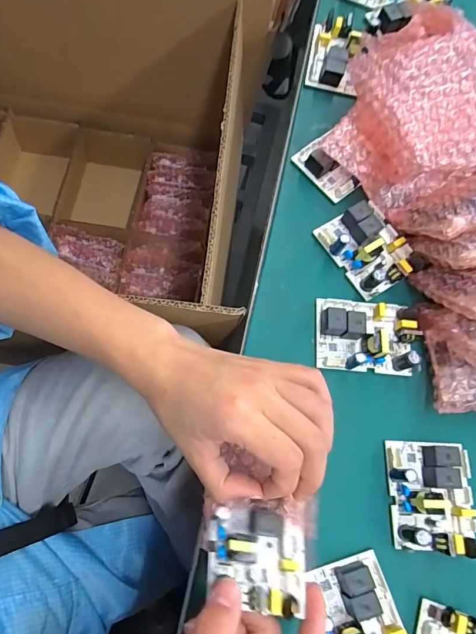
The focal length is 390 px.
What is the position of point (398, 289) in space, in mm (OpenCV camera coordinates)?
(138, -19, 390)

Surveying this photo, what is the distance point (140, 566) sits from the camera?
42.3 centimetres

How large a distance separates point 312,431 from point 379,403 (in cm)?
13.1

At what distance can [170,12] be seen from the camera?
1.704ft

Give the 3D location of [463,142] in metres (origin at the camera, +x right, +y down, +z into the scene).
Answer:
(0.177, -0.135, 0.378)

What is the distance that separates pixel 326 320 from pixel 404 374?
81 mm

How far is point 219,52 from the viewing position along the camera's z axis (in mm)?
565

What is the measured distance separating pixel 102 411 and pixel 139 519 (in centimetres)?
21.2

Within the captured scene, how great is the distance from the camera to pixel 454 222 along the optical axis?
1.136ft

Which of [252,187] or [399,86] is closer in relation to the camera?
[399,86]

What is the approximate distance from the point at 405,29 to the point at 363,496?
0.40 m

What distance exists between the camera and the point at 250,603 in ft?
0.77

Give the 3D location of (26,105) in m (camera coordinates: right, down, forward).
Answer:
(-0.346, -0.334, 0.634)

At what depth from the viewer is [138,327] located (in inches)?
10.81

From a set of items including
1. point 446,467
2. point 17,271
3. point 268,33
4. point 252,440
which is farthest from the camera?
point 268,33

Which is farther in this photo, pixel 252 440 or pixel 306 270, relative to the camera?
pixel 306 270

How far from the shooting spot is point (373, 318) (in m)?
0.37

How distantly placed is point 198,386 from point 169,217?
442 mm

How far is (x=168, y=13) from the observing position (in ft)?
1.71

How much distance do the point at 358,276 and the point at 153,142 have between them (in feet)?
1.47

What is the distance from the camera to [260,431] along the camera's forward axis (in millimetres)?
224

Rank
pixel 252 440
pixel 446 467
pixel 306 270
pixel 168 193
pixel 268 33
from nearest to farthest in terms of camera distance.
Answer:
1. pixel 252 440
2. pixel 446 467
3. pixel 306 270
4. pixel 268 33
5. pixel 168 193

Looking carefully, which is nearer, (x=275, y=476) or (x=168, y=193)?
(x=275, y=476)
